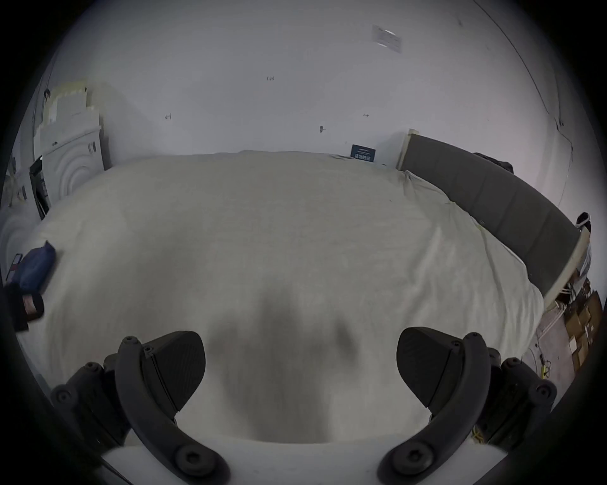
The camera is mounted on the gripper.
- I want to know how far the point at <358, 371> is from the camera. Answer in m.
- 0.153 m
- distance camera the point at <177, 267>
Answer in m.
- 0.219 m
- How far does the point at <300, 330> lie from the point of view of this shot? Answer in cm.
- 18.7 cm
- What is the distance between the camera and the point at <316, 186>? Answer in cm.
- 51.9 cm
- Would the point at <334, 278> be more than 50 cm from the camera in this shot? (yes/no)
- no
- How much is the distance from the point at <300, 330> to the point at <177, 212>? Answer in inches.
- 13.6 in
